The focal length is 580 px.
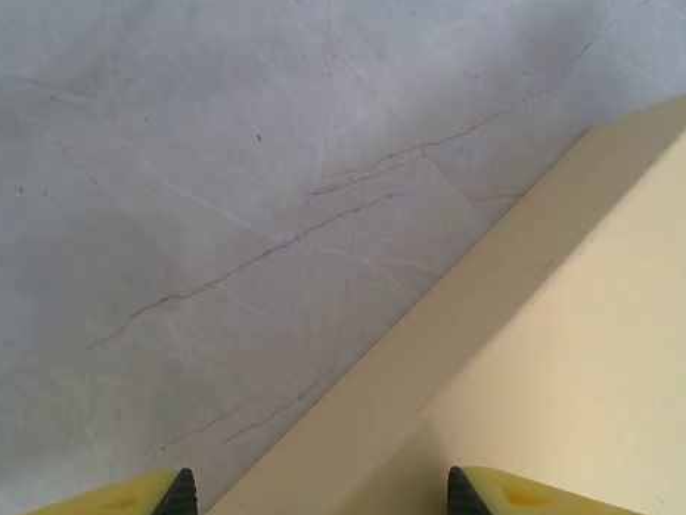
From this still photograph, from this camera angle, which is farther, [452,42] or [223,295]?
[452,42]

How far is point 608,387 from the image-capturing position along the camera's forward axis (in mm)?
104

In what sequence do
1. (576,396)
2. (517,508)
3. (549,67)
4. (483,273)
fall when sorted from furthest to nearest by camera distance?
(549,67), (483,273), (576,396), (517,508)

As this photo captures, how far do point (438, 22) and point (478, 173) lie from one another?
0.037 meters

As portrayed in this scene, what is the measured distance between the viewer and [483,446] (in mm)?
94

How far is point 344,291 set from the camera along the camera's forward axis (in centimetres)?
13.0

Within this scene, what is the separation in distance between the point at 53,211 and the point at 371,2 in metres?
0.082

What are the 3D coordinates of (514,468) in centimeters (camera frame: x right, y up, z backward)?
(2.8, -3.5, -9.6)

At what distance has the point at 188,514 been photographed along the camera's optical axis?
0.087 m

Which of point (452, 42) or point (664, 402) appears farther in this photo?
point (452, 42)

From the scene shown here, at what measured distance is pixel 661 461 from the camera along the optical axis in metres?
0.108

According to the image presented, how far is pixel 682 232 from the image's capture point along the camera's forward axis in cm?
11.2

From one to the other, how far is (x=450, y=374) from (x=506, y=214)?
6.2cm

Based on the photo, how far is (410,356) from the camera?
0.368 ft

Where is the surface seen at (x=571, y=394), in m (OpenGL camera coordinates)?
(0.039, -0.024, -0.101)

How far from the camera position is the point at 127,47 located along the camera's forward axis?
112 millimetres

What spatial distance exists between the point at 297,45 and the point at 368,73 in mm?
17

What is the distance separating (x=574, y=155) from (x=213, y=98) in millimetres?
88

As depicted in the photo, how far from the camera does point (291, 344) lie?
125 mm

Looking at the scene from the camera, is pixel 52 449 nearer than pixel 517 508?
No

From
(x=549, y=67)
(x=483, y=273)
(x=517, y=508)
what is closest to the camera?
(x=517, y=508)

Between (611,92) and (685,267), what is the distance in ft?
0.219

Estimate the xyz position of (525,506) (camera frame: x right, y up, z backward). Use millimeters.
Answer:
(23, -32, -74)
